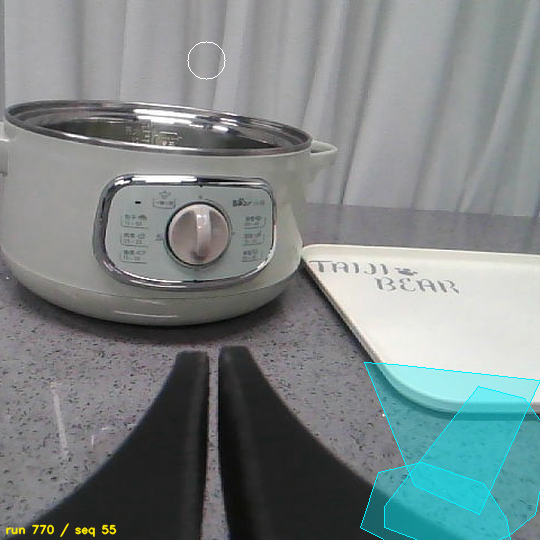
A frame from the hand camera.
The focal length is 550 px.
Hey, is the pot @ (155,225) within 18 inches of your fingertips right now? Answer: Yes.
